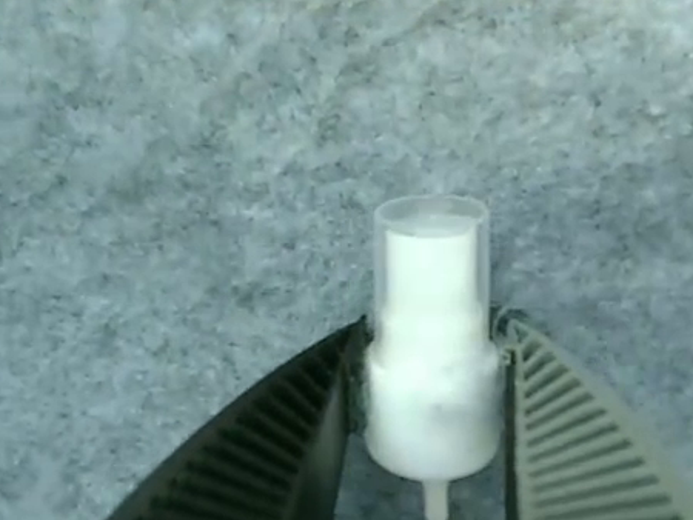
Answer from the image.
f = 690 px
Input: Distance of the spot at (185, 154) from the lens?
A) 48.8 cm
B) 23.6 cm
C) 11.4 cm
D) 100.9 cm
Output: C
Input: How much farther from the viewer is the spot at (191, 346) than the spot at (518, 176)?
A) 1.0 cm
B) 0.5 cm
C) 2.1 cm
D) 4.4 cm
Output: C
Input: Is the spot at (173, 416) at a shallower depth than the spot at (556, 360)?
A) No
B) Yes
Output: A
